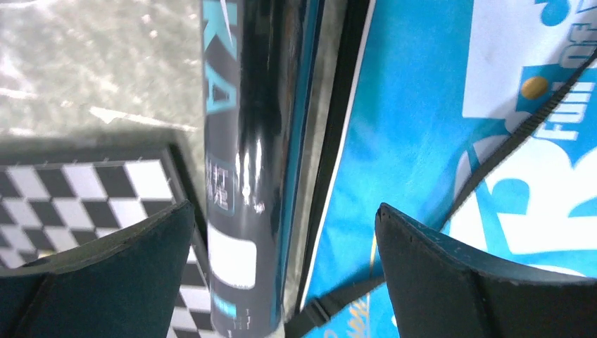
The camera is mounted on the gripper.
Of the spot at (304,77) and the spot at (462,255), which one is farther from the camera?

spot at (304,77)

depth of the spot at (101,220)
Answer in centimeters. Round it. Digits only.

29

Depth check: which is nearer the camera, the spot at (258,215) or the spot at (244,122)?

spot at (244,122)

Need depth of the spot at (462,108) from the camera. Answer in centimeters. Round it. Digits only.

17

